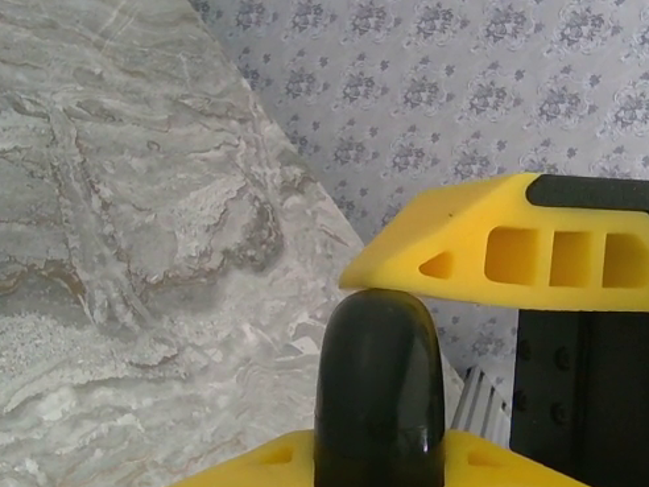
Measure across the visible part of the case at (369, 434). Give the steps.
Actual span ≈ 1.9 cm
Edges: (314, 434), (443, 434)
Span in pixels = 443 - 314 = 129 px
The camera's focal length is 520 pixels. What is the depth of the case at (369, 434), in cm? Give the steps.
Distance = focal length * actual span / span in pixels = 520 * 1.9 / 129 = 7.7 cm
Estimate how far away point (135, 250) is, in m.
0.40
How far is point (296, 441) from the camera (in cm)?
8.4
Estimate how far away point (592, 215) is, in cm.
9.9
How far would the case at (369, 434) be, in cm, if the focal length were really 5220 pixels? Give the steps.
Distance = focal length * actual span / span in pixels = 5220 * 1.9 / 129 = 76.9 cm
